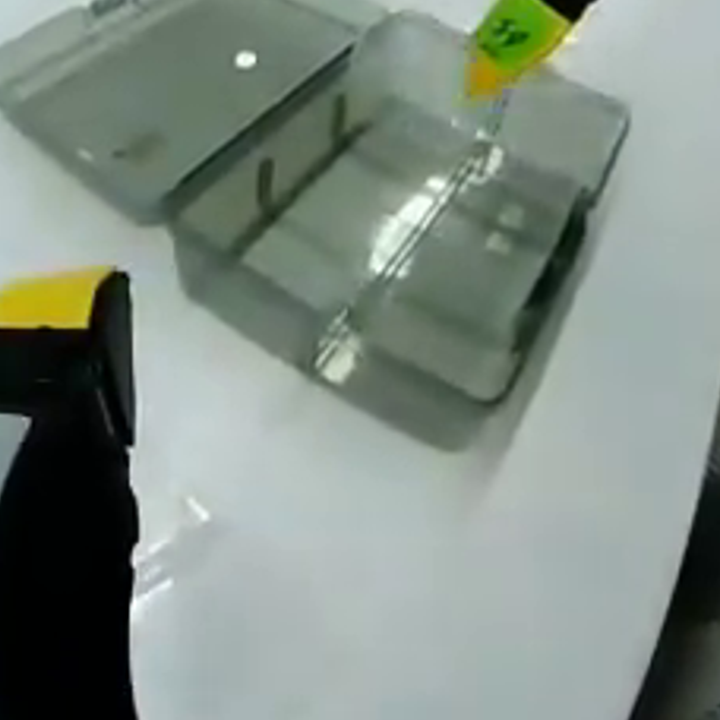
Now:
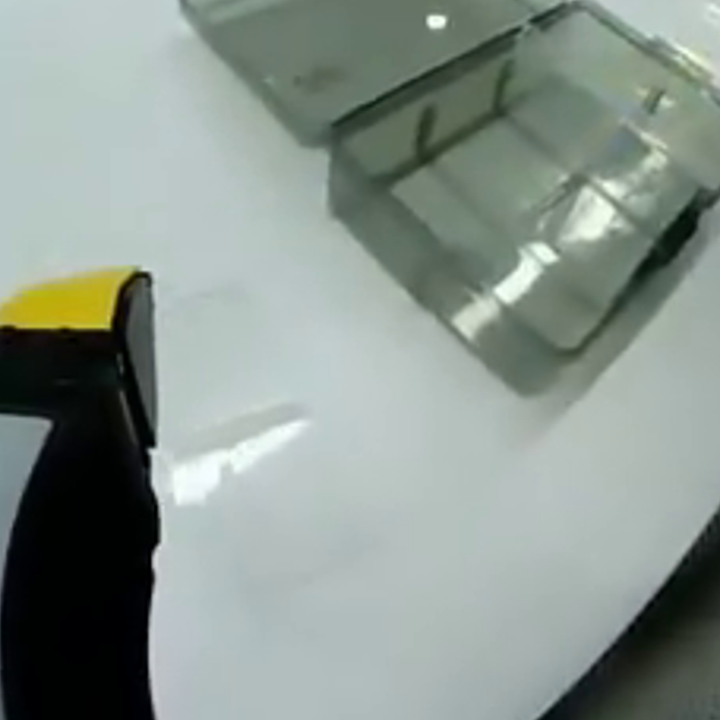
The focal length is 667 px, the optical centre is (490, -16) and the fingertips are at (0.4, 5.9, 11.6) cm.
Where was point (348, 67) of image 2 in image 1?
[170, 128]
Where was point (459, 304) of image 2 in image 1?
[352, 371]
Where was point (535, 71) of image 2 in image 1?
[371, 96]
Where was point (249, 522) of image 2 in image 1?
[210, 651]
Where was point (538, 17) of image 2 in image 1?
[364, 37]
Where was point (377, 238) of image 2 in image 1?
[243, 315]
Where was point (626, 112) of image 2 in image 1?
[477, 122]
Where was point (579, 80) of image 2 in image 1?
[419, 98]
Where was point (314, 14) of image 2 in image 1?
[122, 74]
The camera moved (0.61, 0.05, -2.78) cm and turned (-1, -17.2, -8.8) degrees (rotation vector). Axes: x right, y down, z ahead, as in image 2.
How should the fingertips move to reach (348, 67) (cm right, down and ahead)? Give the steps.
Same point in image 1: (170, 128)
Lens distortion: too large to triangulate
Depth ≈ 28.2 cm
Right of the camera = (x - centre x) · depth / focal length = (348 - 490) · 28.2 / 667 = -6.0 cm
Down from the camera = (y - centre y) · depth / focal length = (67 - (-16)) · 28.2 / 667 = 3.5 cm
From the fingertips = (right, down, depth) - fingertips = (-6.0, 3.5, 28.2) - (0.4, 5.9, 11.6) = (-6.4, -2.4, 16.6) cm
If I closed now, would that point be between the fingertips? no
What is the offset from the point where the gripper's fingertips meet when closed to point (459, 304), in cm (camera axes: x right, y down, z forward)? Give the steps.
Same point in image 1: (352, 371)
Lens distortion: too large to triangulate
Depth ≈ 22.5 cm
Right of the camera ≈ -1.1 cm
Down from the camera ≈ 11.8 cm
From the fingertips = (right, down, depth) - fingertips = (-1.1, 11.8, 22.5) - (0.4, 5.9, 11.6) = (-1.5, 5.9, 10.9) cm
If I closed now, would that point be between the fingertips? no
